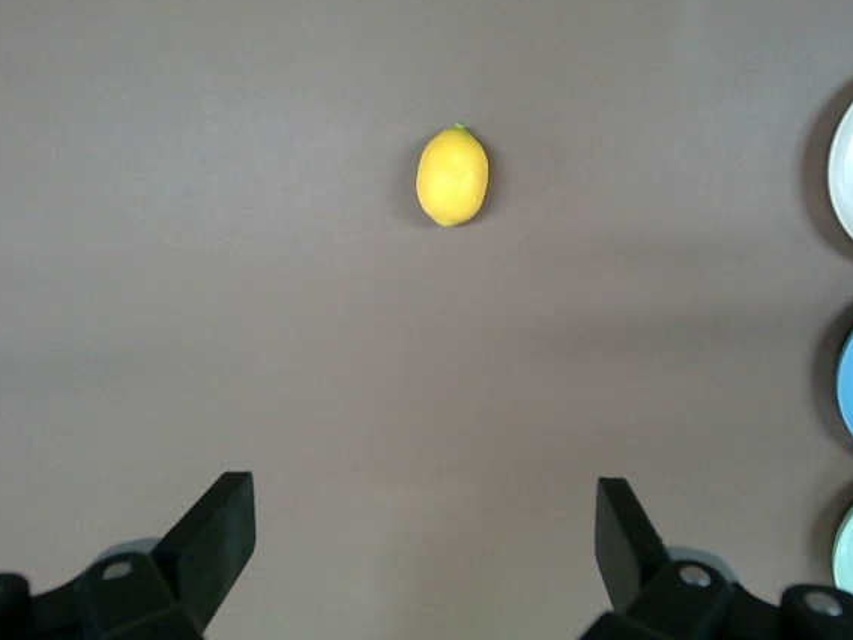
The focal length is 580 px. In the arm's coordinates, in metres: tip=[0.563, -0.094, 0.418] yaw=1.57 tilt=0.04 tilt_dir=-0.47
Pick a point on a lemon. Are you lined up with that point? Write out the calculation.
Lemon: at (452, 167)
Spot straight below the gripper: (460, 296)
Error right in the image ≈ -0.003 m
Error up in the image ≈ 0.124 m
Image right, in the arm's axes = (cos(yaw), sin(yaw)) = (cos(1.57), sin(1.57)) = (0.001, 1.000)
Image up, in the arm's axes = (-sin(yaw), cos(yaw)) = (-1.000, 0.001)
Move = error right × image right + error up × image up = -0.003 × (0.001, 1.000) + 0.124 × (-1.000, 0.001) = (-0.124, -0.003) m
Target = tip + move = (0.563, -0.094) + (-0.124, -0.003) = (0.439, -0.097) m
Length of the move = √((-0.124)² + (-0.003)²) = 0.124 m
Lined up (within 0.02 m)? 0.124 ≥ 0.02, so no
